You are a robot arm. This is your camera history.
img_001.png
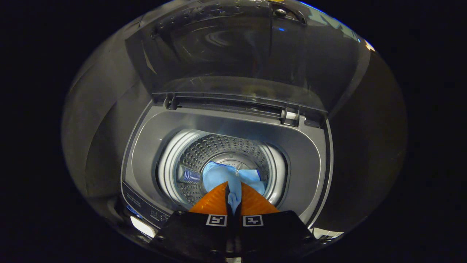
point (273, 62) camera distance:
12 cm
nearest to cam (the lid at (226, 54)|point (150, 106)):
the lid at (226, 54)
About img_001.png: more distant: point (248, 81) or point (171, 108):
point (171, 108)
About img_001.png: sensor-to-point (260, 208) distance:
8 cm
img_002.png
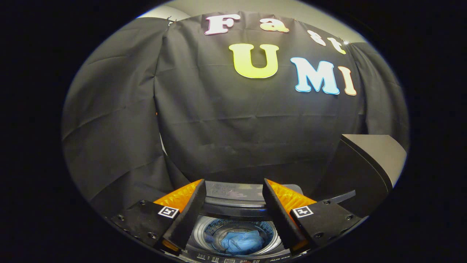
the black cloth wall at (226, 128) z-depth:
72 cm
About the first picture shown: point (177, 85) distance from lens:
19 cm
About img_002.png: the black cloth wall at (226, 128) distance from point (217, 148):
15 cm
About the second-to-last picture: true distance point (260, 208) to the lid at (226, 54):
20 cm
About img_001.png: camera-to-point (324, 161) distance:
14 cm
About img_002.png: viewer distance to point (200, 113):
66 cm
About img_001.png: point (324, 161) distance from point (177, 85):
30 cm
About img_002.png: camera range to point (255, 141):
75 cm
